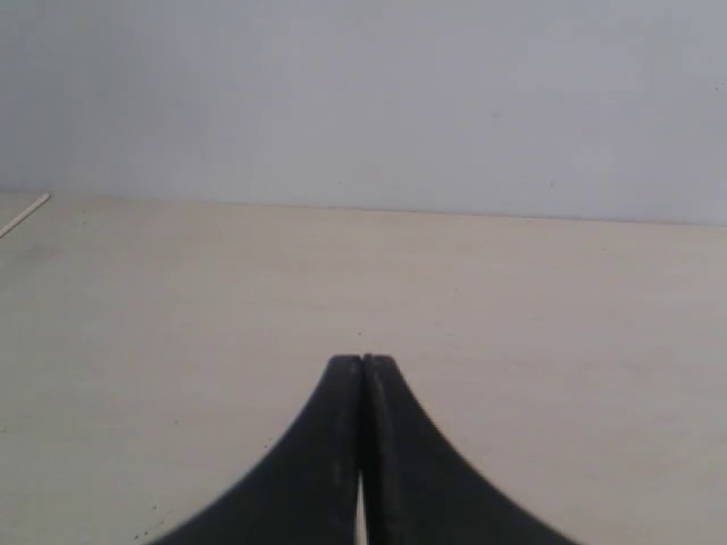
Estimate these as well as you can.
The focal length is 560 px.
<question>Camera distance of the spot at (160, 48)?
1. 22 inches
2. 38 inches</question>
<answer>1</answer>
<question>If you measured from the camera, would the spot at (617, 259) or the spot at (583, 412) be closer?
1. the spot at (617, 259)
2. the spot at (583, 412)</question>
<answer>2</answer>
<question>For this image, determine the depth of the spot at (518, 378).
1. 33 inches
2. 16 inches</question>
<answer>2</answer>
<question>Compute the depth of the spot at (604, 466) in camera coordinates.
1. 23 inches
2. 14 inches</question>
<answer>2</answer>
